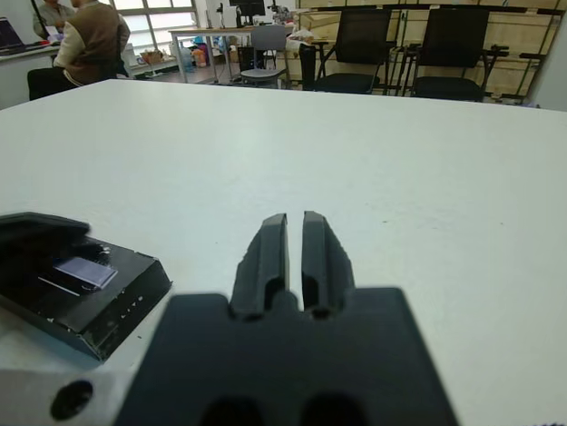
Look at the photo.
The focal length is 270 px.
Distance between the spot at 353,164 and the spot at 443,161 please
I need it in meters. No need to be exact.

0.11 m

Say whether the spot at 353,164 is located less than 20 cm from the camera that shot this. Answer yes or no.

No

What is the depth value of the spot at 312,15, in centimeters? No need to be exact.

248 cm

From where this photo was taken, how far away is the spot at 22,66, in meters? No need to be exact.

2.25 m

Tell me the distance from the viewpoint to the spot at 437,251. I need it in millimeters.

189 mm

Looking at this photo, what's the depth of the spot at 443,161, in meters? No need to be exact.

0.31 m

